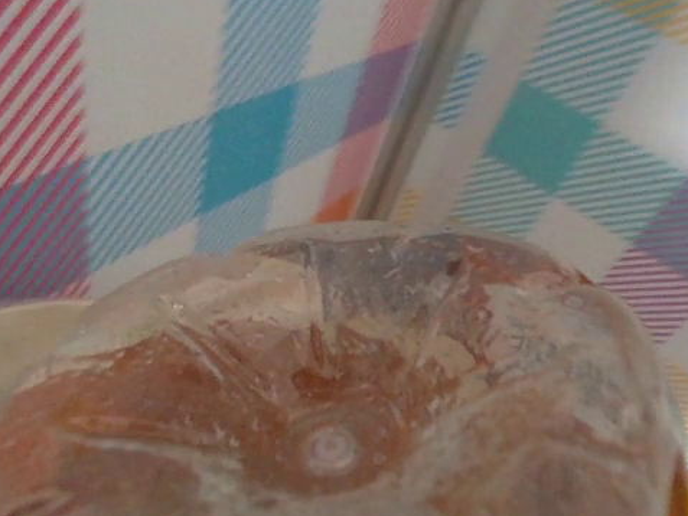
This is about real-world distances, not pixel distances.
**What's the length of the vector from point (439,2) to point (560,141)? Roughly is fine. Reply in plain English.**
Somewhere around 17 centimeters.

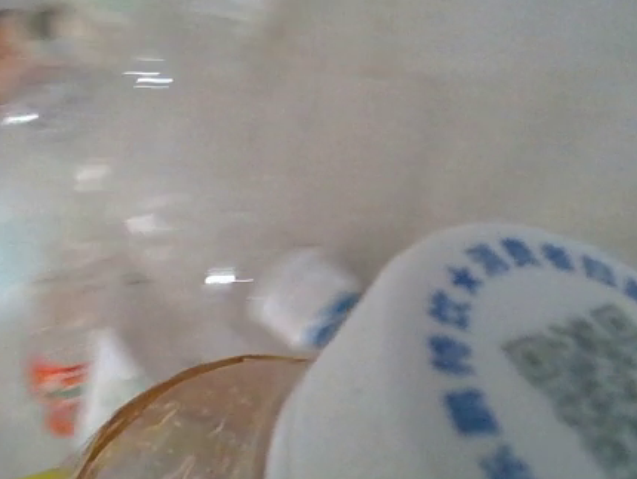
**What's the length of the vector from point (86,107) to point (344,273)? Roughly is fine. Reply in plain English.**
Somewhere around 21 centimeters.

